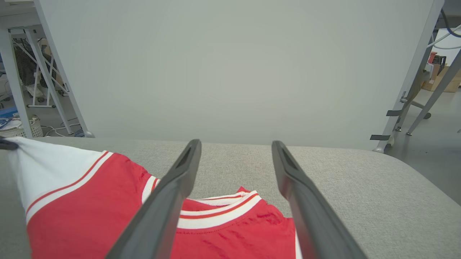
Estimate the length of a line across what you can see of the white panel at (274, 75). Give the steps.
Actual span ≈ 115.0 cm
Endpoints: (66, 75), (406, 75)
Apparent span = 406 − 66 = 340 px
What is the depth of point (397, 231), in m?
0.219
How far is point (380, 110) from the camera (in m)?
0.562
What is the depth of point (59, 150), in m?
0.228
